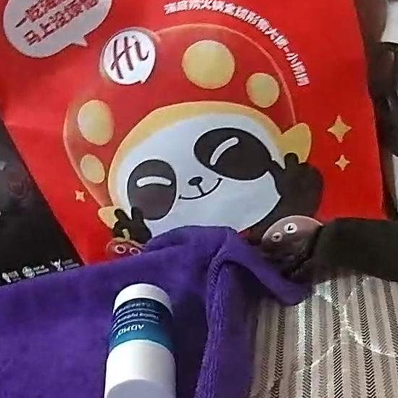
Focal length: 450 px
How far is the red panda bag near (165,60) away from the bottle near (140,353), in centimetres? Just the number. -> 15.9
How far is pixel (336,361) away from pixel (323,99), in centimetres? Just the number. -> 14.2
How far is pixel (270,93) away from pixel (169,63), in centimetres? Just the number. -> 5.8
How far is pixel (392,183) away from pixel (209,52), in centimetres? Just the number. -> 13.3
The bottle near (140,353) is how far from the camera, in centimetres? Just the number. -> 20.6
